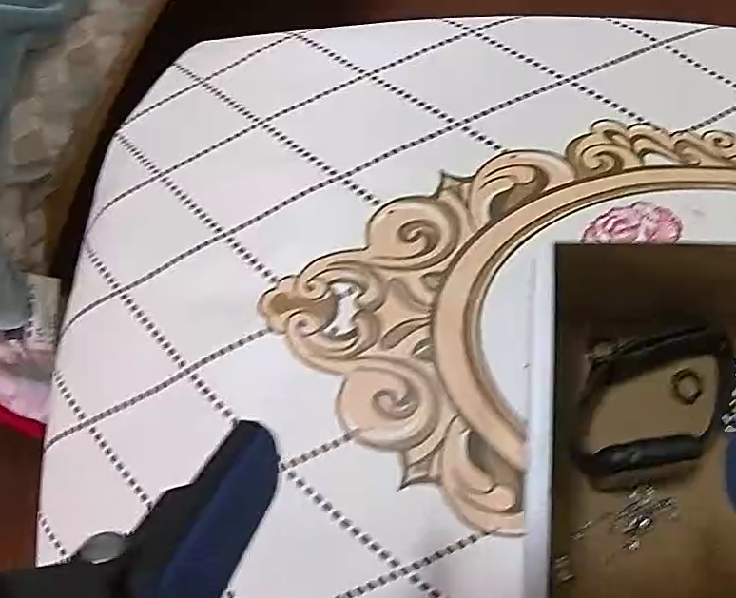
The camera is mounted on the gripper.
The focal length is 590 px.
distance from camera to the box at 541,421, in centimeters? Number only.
14.8
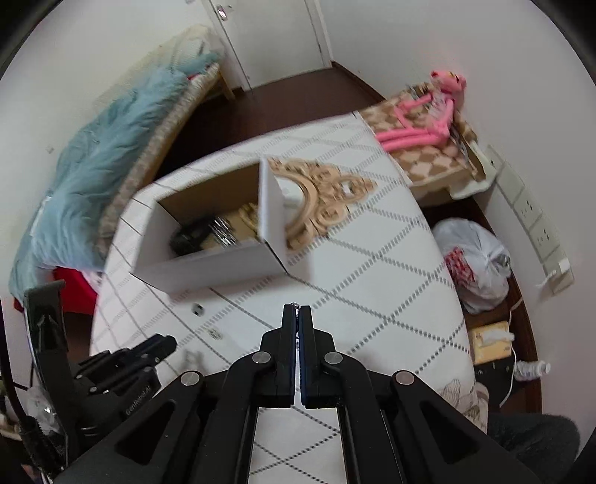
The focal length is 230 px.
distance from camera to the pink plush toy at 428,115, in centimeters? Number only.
55.4
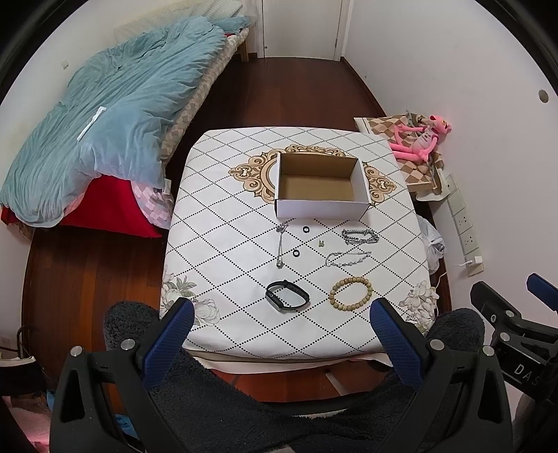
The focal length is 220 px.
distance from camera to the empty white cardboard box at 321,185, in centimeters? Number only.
47.4
